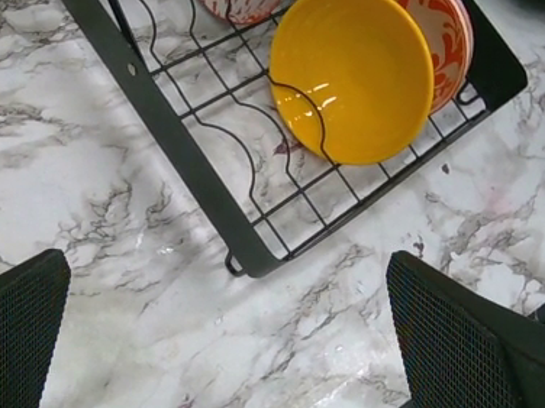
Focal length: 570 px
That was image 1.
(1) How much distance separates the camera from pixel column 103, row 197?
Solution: around 378 millimeters
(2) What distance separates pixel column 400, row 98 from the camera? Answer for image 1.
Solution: around 383 millimeters
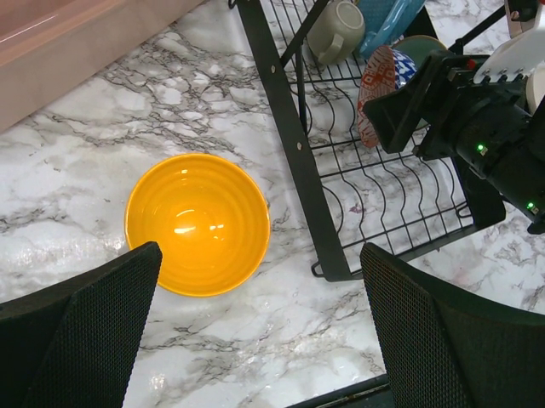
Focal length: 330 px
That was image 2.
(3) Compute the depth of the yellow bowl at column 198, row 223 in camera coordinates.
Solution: around 330 millimeters
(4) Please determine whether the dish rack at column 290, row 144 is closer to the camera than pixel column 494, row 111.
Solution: no
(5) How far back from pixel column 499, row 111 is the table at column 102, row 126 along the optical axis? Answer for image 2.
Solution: around 79 millimeters
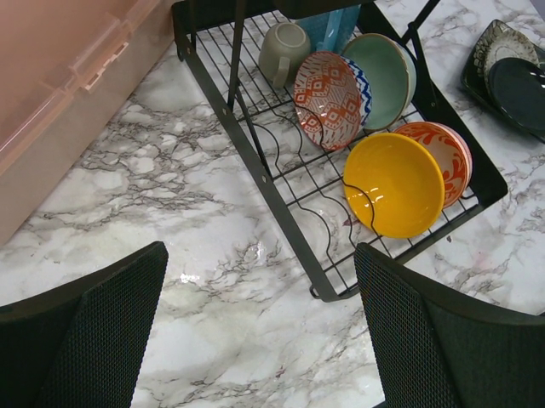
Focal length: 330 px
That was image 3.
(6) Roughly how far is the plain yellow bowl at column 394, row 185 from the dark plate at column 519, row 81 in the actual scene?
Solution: around 352 millimeters
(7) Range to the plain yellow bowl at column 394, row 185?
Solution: around 396 millimeters
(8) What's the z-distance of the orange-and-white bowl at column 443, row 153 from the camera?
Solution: around 375 millimeters
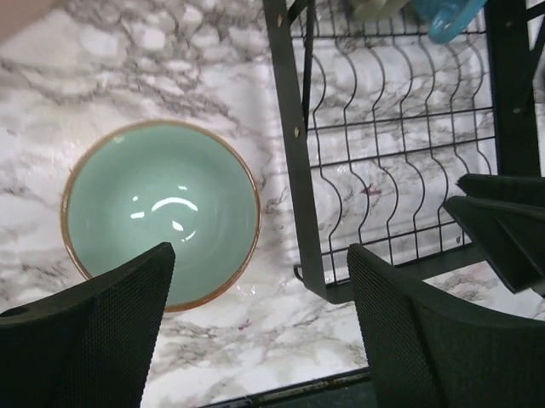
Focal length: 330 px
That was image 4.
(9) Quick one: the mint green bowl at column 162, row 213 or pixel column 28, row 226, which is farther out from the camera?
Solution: pixel column 28, row 226
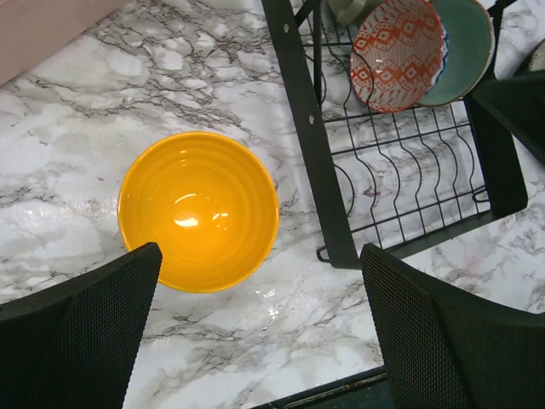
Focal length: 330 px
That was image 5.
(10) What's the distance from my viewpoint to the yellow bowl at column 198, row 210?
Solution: around 302 millimeters
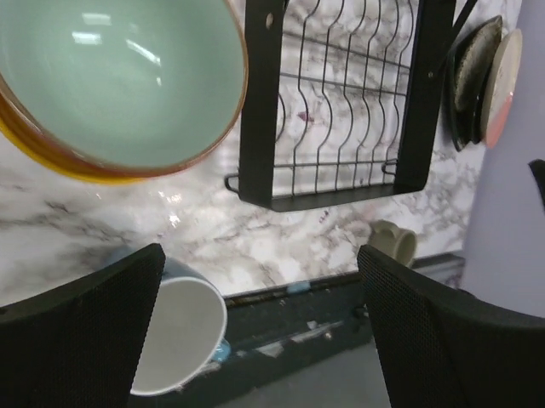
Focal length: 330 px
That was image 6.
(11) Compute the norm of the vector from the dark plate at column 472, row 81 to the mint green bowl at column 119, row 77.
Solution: around 590 millimeters
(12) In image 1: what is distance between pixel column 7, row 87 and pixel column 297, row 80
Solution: around 205 millimeters
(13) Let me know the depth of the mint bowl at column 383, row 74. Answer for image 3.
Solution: around 412 millimeters
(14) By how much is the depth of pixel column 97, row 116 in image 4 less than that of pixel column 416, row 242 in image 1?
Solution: 168 millimeters
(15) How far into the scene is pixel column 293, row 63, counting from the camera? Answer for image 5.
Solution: around 331 millimeters
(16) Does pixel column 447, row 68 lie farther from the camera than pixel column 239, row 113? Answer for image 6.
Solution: yes
